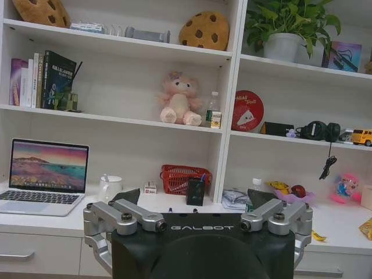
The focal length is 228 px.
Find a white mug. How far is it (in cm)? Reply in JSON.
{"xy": [109, 187], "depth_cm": 90.0}
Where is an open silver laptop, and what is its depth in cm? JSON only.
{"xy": [46, 172], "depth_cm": 93.5}
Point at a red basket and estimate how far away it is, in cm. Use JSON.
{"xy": [184, 177], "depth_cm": 111.1}
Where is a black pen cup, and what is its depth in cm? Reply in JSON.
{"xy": [195, 191], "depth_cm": 100.8}
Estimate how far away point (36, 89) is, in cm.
100.7
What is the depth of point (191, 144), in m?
1.284
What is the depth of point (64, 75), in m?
1.121
